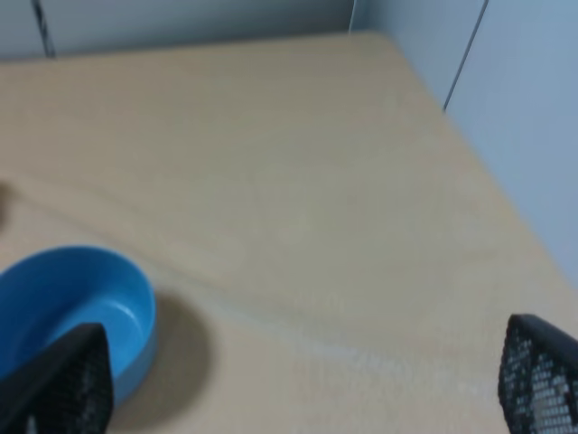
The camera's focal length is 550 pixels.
Q1. Lateral offset direction of the bowl at (68, 312) relative to the TCP: left or right?
A1. left

Q2. How far past the fingertips, in the pointing direction, is the bowl at (68, 312) (millimeters)? Digits only.
A2. 257

